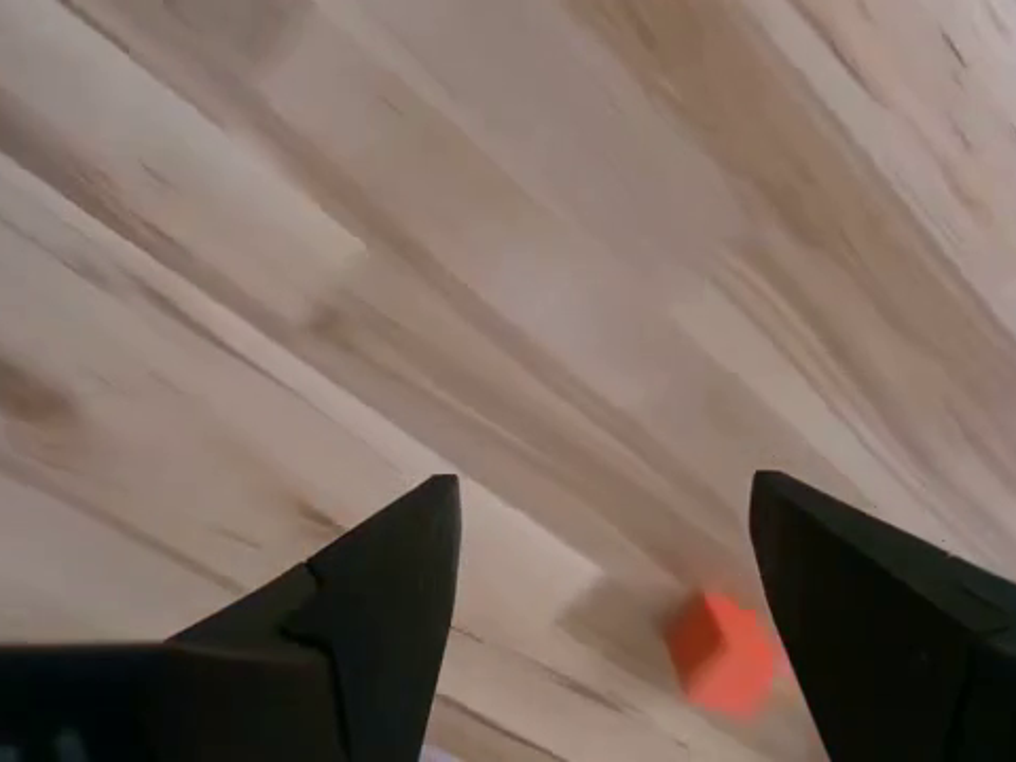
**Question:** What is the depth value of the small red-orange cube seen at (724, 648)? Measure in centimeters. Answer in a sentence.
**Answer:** From where the picture was taken, the small red-orange cube seen at (724, 648) is about 25.0 centimeters away.

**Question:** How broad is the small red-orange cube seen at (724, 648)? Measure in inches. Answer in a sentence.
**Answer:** Width-wise, the small red-orange cube seen at (724, 648) comes in at 1.7 inches.

